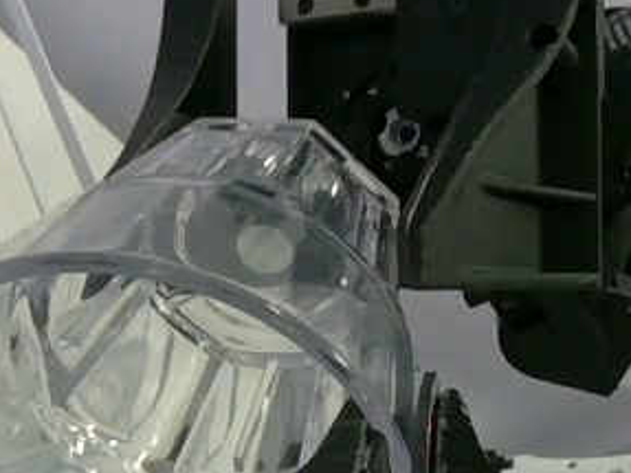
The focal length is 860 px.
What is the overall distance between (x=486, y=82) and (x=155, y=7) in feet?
1.717

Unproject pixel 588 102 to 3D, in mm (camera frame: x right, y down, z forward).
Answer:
(72, -35, 221)

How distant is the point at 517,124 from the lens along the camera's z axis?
0.690 ft

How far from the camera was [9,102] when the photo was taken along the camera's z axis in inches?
24.21

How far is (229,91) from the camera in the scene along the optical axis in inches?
10.71

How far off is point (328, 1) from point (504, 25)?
76 mm

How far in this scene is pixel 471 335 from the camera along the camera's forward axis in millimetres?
780

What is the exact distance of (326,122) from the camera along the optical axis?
0.280 metres

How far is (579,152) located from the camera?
0.722 ft

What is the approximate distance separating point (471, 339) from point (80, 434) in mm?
644

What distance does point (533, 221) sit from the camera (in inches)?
8.56

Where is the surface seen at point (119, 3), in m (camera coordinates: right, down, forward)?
(-0.143, -0.173, 0.686)

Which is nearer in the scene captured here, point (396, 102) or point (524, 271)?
point (524, 271)

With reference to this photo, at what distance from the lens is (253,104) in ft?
2.308

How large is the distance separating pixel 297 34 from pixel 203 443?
0.155m
